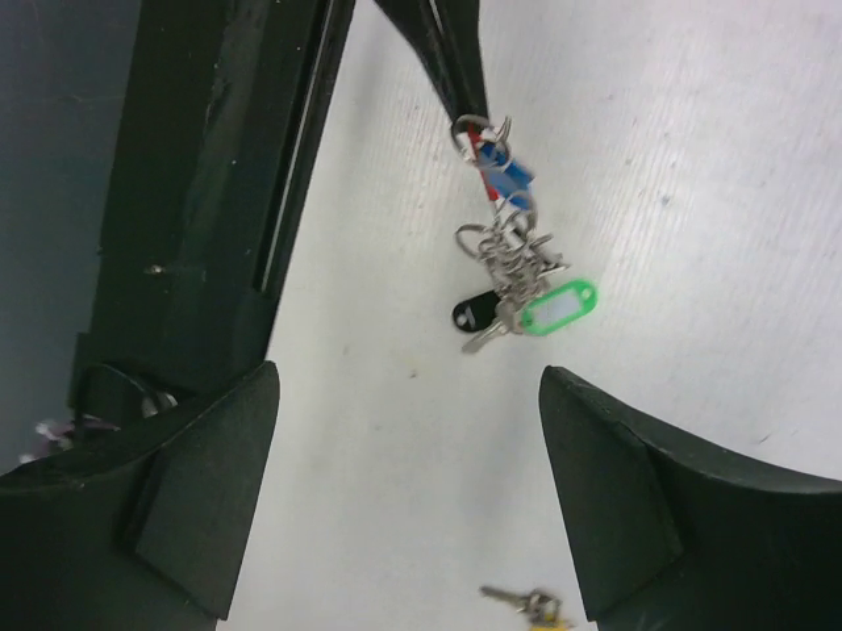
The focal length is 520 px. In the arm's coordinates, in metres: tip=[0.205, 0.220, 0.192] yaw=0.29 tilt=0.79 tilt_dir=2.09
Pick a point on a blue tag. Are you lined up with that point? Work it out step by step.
Blue tag: at (509, 180)
Where the gripper would land if lowered straight down: (477, 312)
Error right in the picture ≈ 0.025 m
Error up in the picture ≈ 0.065 m
Picture right, in the arm's axes = (cos(yaw), sin(yaw)) = (cos(0.29), sin(0.29)) = (0.958, 0.286)
Picture up, in the arm's axes = (-sin(yaw), cos(yaw)) = (-0.286, 0.958)
Move = error right × picture right + error up × picture up = 0.025 × (0.958, 0.286) + 0.065 × (-0.286, 0.958) = (0.005, 0.069) m
Goal = tip + move = (0.205, 0.220) + (0.005, 0.069) = (0.210, 0.289) m
Distance to move = √(0.005² + 0.069²) = 0.069 m
Lined up (within 0.02 m)? 0.069 ≥ 0.02, so no
